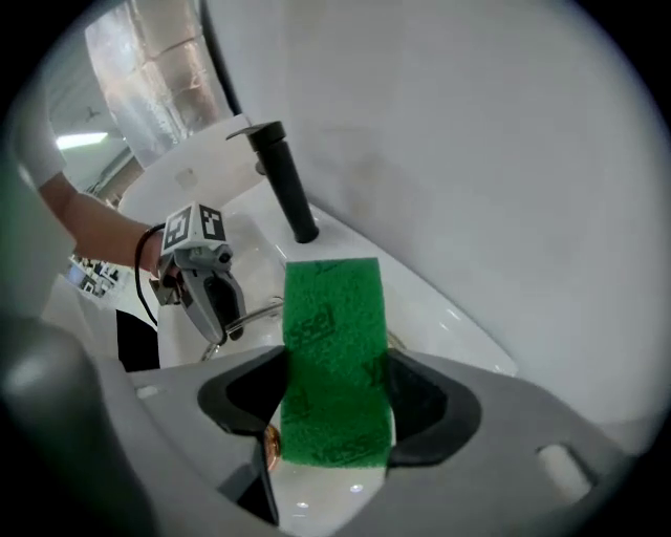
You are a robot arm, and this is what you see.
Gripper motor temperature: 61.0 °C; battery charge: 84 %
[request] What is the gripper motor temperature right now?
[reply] 61.0 °C
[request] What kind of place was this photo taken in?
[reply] It was taken at a white washbasin next to a plain, light-coloured wall.
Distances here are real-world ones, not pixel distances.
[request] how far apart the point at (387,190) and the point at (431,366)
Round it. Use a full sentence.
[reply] Going straight from the point at (387,190) to the point at (431,366) covers 7 inches.
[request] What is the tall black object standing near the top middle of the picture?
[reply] It is a black faucet.
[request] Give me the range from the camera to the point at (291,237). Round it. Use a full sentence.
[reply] From the viewpoint of this photo, the point at (291,237) is 11 inches away.
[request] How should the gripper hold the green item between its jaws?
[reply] Squeeze gently but firmly, since it's soft.
